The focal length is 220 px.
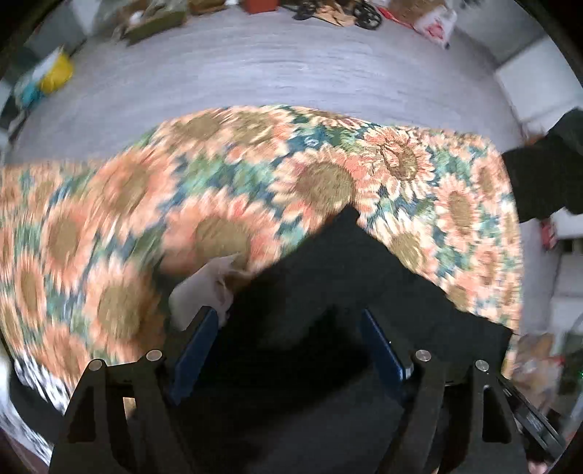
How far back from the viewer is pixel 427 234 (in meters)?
0.19

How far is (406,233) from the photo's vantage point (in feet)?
0.61
